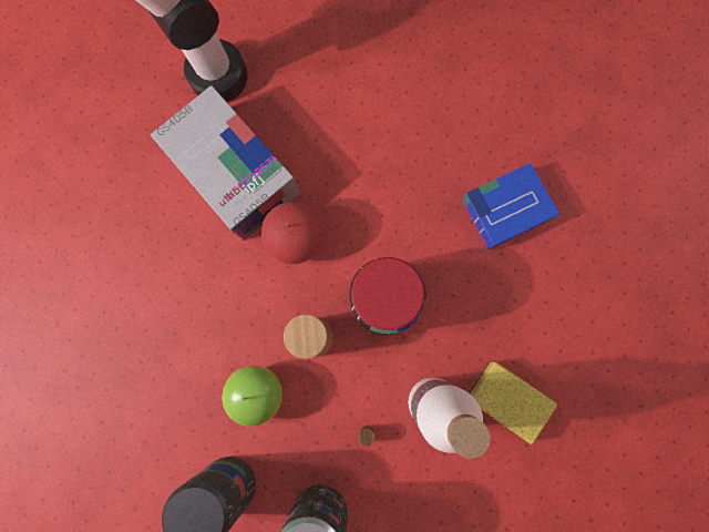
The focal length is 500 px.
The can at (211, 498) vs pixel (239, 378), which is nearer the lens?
can at (211, 498)
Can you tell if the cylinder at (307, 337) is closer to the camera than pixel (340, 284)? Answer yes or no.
yes
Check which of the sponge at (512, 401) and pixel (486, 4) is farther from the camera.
pixel (486, 4)
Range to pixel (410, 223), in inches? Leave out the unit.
25.2
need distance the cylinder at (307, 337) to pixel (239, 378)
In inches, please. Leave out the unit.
3.8
